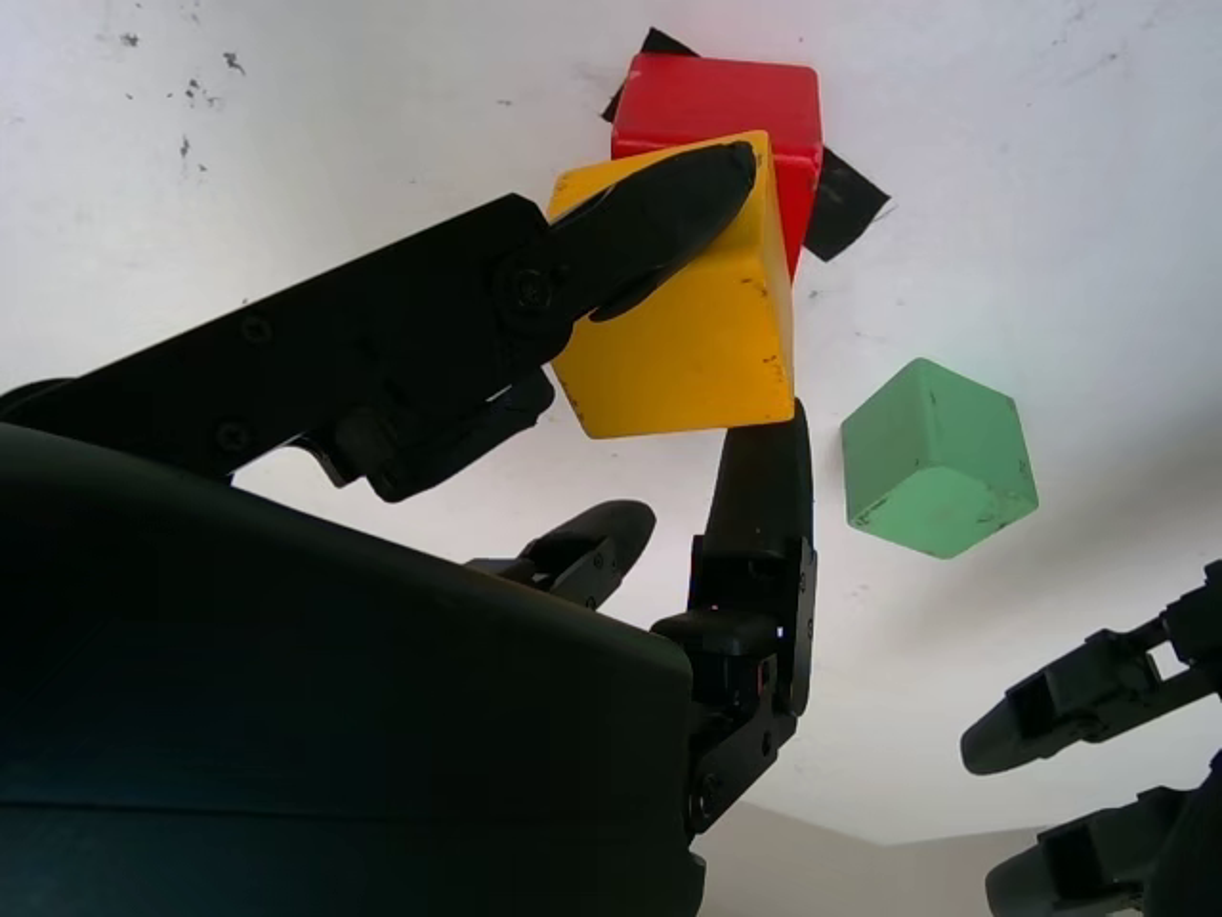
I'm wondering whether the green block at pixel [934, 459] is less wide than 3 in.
Yes
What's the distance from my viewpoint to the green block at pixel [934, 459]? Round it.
0.24 m
